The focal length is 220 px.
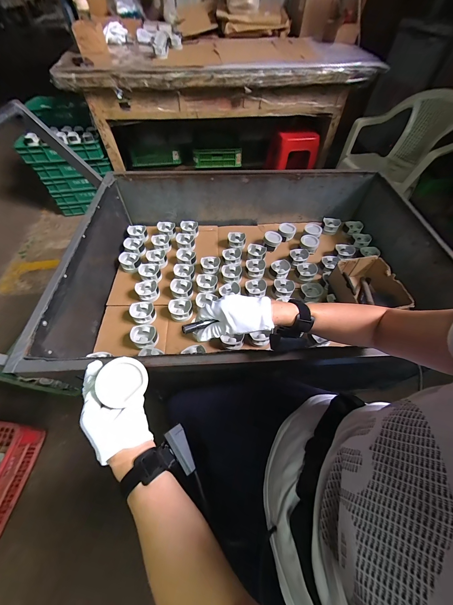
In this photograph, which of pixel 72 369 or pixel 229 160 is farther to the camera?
pixel 229 160

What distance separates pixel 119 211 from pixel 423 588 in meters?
1.089

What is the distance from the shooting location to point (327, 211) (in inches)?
39.51

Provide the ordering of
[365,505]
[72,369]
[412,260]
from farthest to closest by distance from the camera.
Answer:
1. [412,260]
2. [72,369]
3. [365,505]

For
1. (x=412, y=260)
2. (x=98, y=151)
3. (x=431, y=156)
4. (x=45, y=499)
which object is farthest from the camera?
(x=98, y=151)

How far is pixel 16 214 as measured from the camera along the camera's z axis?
6.129 feet

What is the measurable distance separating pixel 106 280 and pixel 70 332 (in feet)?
0.873

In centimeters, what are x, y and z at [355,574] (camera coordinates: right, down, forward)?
(10.7, 22.5, 18.6)

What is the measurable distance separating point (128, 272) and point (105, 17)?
63.73 inches

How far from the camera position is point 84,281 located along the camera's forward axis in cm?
68.5

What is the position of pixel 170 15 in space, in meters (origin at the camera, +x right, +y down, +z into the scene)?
(-0.351, -1.792, 1.399)

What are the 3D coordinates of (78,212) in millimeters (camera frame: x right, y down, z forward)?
(-1115, -681, 1685)

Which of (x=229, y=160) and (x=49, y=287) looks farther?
(x=229, y=160)

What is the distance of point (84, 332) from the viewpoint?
67.1cm

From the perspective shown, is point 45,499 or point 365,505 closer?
point 365,505

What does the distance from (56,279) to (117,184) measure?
499mm

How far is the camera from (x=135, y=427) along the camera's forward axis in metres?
0.345

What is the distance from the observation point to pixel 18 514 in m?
0.784

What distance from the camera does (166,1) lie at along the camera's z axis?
1.361 m

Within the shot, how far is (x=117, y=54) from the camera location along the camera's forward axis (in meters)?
1.308

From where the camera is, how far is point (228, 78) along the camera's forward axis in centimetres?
116.6

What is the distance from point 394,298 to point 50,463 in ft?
4.558

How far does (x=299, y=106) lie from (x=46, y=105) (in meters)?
1.621
